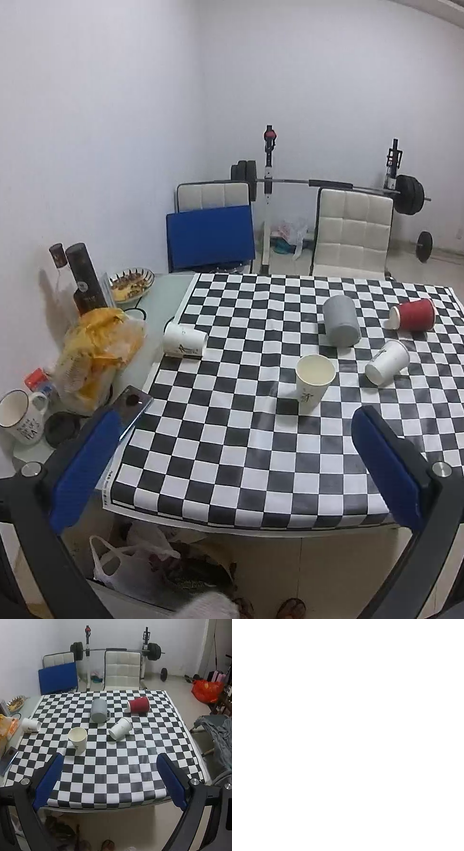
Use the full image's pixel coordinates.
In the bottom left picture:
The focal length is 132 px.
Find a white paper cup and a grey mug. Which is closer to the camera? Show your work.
White paper cup: pixel (78, 739), depth: about 53.6 cm
Grey mug: pixel (99, 710), depth: about 66.1 cm
Depths: 53.6 < 66.1
Closer: white paper cup
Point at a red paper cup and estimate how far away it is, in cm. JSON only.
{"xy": [138, 705], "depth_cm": 72.0}
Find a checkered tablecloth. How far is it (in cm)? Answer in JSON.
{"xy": [121, 765], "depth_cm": 52.4}
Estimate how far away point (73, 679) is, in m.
1.531
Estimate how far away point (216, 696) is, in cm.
190.2
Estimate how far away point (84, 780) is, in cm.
47.4
